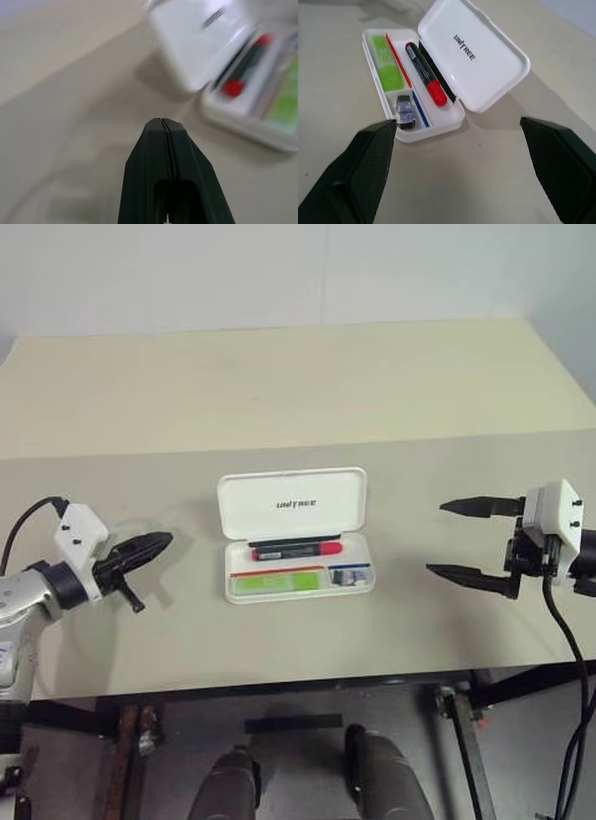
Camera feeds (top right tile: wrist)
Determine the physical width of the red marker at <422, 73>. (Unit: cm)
About 1.9cm.
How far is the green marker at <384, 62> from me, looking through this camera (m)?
About 0.252m.
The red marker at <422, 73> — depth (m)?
About 0.257m.
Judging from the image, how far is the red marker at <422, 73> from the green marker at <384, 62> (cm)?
About 5.3cm.
